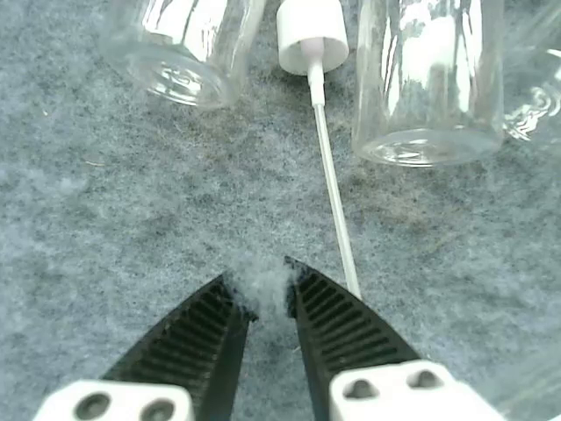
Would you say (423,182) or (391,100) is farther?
(423,182)

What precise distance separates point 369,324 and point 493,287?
6.4 cm

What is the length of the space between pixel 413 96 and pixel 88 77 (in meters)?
0.11

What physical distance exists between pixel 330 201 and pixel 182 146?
0.183 ft

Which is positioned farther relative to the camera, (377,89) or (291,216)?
(291,216)

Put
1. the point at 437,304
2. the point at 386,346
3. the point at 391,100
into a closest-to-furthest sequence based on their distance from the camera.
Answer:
the point at 386,346, the point at 391,100, the point at 437,304

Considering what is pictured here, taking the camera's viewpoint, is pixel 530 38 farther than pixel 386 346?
Yes

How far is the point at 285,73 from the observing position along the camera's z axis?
0.14 m

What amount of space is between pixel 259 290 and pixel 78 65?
4.08 inches

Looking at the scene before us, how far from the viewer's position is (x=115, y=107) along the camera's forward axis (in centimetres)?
14.2

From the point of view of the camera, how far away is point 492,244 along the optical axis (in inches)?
5.39

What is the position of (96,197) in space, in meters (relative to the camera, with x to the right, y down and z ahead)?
(-0.065, -0.004, 0.139)

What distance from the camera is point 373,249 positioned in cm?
13.7

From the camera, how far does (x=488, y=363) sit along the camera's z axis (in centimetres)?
13.3

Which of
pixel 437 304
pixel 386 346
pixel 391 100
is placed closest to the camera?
pixel 386 346

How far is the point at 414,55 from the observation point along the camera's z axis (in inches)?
4.37

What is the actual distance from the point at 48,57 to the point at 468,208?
159 mm

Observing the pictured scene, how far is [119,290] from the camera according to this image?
13.7 centimetres

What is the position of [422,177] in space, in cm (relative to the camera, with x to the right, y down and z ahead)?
(5.0, -1.2, 13.9)

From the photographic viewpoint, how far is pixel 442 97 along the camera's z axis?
10.9 centimetres

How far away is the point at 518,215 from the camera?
13.8cm

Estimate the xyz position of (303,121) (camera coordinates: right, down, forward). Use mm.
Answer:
(8, -32, 141)

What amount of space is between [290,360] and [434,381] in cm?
6.5
